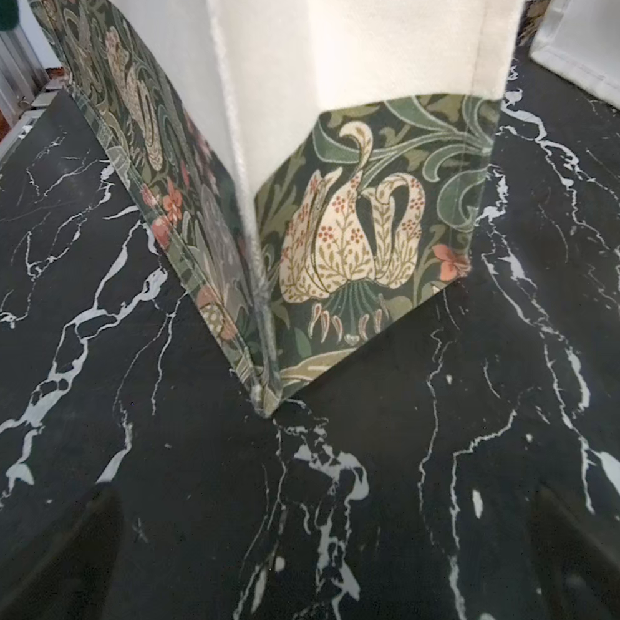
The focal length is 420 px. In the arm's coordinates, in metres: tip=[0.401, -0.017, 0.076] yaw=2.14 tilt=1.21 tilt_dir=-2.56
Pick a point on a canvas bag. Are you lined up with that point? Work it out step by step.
Canvas bag: at (280, 43)
Spot straight below the gripper: (335, 560)
Error right in the picture: about -0.008 m
Error up in the picture: about 0.074 m
Picture right, in the arm's axes = (cos(yaw), sin(yaw)) = (cos(2.14), sin(2.14)) = (-0.539, 0.842)
Picture up, in the arm's axes = (-sin(yaw), cos(yaw)) = (-0.842, -0.539)
Move = error right * picture right + error up * picture up = -0.008 * (-0.539, 0.842) + 0.074 * (-0.842, -0.539) = (-0.058, -0.047) m
Target = tip + move = (0.401, -0.017) + (-0.058, -0.047) = (0.343, -0.064) m
Length of the move = sqrt((-0.058)^2 + (-0.047)^2) = 0.075 m
Lined up (within 0.02 m)? 0.075 >= 0.02, so no
